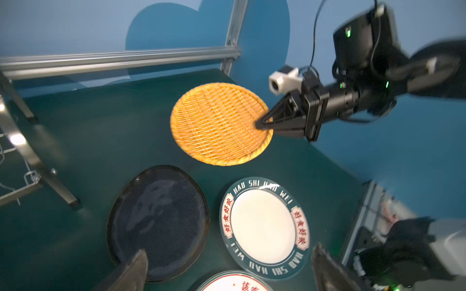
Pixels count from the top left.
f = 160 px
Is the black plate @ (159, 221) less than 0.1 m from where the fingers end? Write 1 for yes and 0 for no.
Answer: 0
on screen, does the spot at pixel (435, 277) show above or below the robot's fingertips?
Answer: In the frame, the spot at pixel (435, 277) is below the robot's fingertips.
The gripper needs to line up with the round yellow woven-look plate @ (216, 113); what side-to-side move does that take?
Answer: 0.022 m left, more or less.
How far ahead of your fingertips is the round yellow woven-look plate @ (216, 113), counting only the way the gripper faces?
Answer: About 0.252 m.
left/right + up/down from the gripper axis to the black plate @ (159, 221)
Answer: Shift 0.123 m left and 0.134 m down.
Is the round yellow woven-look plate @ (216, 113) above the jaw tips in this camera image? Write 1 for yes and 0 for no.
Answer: 1.
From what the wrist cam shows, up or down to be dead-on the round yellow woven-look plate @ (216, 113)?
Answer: In the picture, up.
